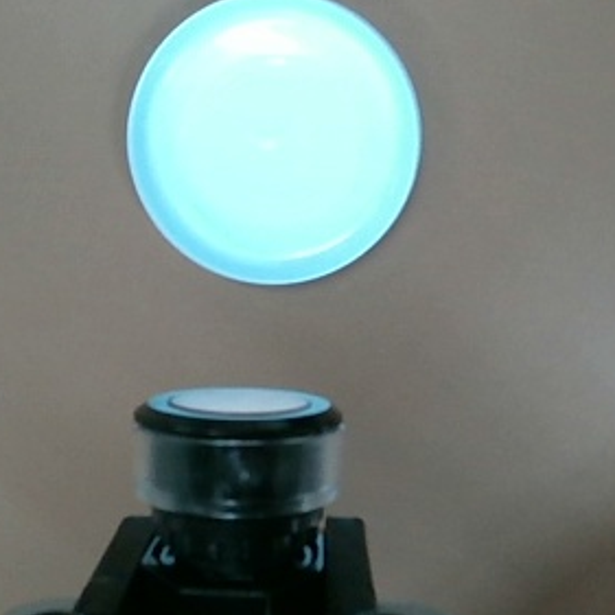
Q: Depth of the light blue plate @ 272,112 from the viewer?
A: Approximately 55.1 centimetres.
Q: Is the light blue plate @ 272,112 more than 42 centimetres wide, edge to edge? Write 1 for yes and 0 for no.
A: 0
